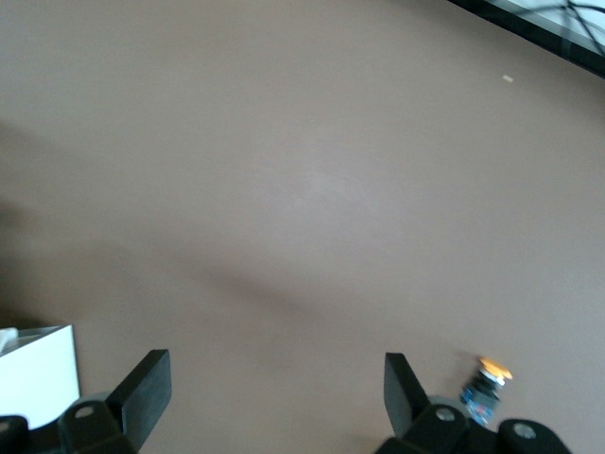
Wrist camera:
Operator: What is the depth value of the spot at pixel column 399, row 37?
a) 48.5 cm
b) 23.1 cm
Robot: a
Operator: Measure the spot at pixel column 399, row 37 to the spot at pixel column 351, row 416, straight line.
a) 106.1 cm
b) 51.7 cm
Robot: b
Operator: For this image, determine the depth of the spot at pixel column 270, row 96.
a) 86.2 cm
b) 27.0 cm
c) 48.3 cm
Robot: c
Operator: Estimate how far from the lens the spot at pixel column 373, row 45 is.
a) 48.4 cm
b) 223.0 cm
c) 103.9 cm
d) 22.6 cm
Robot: a
